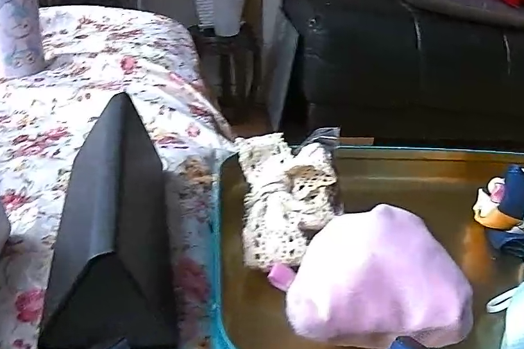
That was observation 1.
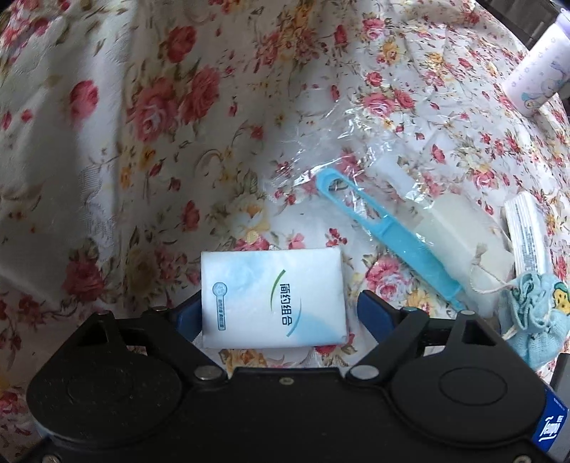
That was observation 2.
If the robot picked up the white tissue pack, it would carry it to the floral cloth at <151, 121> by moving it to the left in the frame.
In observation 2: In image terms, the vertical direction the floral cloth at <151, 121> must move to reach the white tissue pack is down.
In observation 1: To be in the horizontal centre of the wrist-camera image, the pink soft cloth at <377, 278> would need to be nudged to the left.
